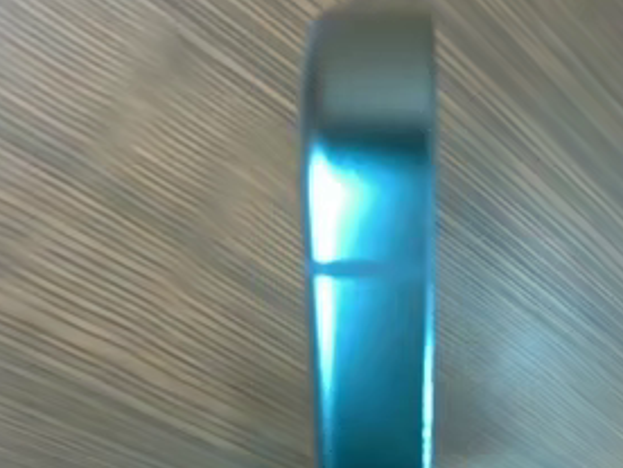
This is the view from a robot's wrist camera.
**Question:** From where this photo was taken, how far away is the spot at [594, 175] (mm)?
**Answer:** 258 millimetres

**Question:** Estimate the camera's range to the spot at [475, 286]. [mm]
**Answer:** 260 millimetres

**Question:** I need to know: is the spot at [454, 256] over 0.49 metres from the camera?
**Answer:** no

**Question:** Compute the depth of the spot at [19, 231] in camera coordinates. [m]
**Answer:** 0.215 metres

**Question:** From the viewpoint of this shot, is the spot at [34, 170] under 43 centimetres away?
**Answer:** yes

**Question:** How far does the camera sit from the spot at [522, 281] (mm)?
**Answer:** 264 millimetres

